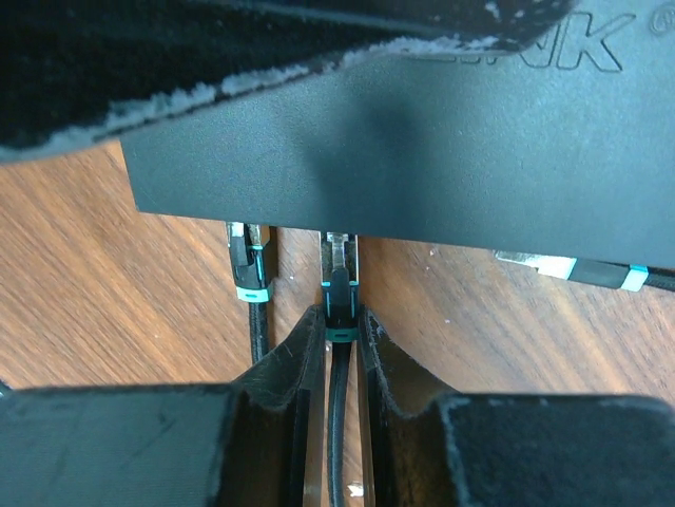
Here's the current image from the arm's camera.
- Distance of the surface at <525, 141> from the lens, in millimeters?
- 95mm
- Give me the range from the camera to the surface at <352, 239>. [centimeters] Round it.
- 13cm
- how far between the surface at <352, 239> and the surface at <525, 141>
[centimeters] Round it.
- 6cm
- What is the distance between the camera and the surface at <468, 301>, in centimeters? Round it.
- 14cm
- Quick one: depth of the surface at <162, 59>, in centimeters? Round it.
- 4cm
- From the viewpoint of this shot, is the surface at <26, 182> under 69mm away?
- no
